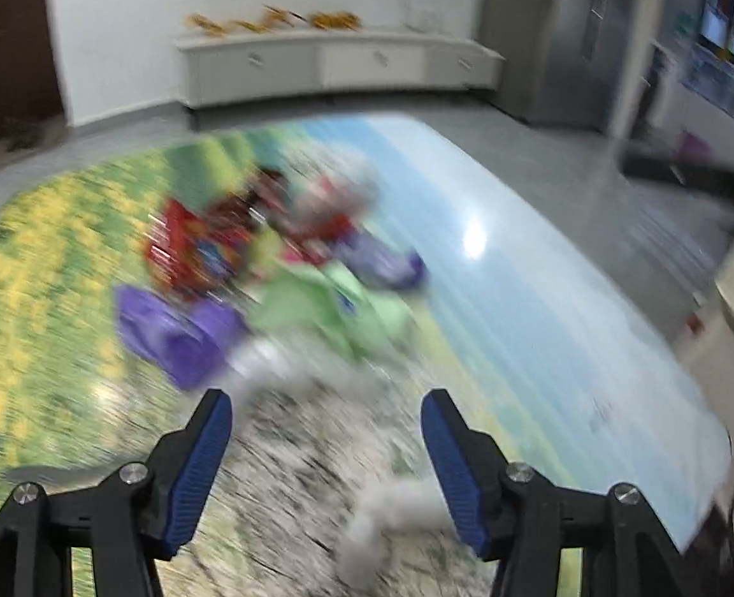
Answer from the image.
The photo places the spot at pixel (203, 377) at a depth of 187 mm.
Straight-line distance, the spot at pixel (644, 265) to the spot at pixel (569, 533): 1577 mm.
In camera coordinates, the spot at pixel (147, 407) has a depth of 196 mm.
